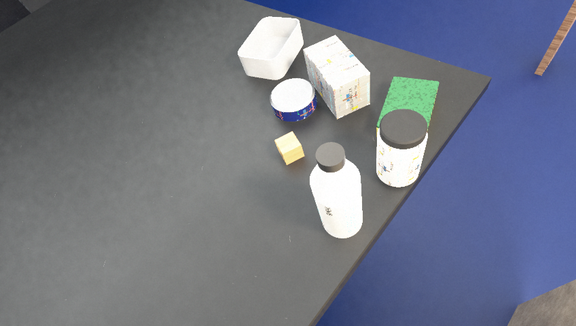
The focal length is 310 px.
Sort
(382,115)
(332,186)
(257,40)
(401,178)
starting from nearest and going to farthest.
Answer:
1. (332,186)
2. (401,178)
3. (382,115)
4. (257,40)

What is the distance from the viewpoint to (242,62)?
0.652 m

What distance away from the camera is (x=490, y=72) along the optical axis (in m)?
1.694

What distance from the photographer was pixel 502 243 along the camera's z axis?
1.229m

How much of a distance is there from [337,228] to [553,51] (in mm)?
1722

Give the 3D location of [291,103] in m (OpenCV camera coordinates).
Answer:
(0.007, -0.106, 0.559)

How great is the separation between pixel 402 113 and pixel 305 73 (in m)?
0.297

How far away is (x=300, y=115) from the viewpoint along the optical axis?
56.4 centimetres

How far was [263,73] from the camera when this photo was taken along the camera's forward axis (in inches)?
25.68

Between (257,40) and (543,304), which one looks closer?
(257,40)

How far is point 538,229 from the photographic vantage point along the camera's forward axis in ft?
4.030

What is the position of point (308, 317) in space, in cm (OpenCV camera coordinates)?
(2.6, 19.6, 39.8)

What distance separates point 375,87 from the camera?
0.585m

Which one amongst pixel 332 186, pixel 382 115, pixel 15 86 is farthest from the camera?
pixel 15 86

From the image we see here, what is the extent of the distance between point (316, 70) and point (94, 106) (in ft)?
1.776

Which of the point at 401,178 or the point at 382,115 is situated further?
the point at 382,115

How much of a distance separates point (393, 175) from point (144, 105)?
0.557 meters

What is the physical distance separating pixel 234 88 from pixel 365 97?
0.279 metres

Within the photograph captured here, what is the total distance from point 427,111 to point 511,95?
1.448 metres

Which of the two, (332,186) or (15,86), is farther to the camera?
(15,86)

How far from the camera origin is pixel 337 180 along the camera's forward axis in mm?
334

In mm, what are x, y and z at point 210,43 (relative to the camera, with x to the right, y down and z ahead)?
(-191, -296, 780)

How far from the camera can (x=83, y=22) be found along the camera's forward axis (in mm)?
1001
